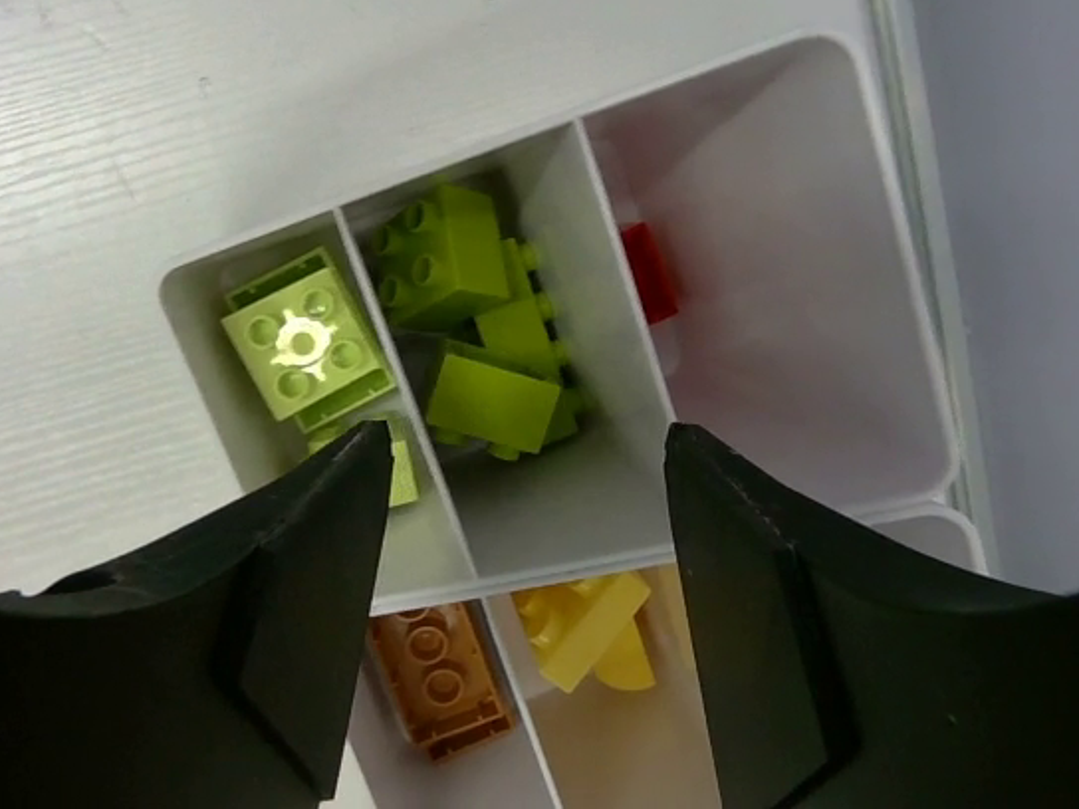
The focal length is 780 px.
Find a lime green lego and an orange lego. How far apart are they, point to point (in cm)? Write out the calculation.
Lime green lego: at (441, 268), depth ≈ 20.7 cm
Orange lego: at (455, 710), depth ≈ 25.5 cm
Difference across the image ≈ 14.1 cm
Depth difference = 25.5 - 20.7 = 4.8 cm
Straight-line distance = √(difference across the image² + depth difference²) = √(14.1² + 4.8²) = 14.9 cm
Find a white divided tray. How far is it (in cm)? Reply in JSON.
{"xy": [798, 351], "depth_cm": 19.6}
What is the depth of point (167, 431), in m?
0.25
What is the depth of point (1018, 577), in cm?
35.1
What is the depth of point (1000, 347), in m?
0.33
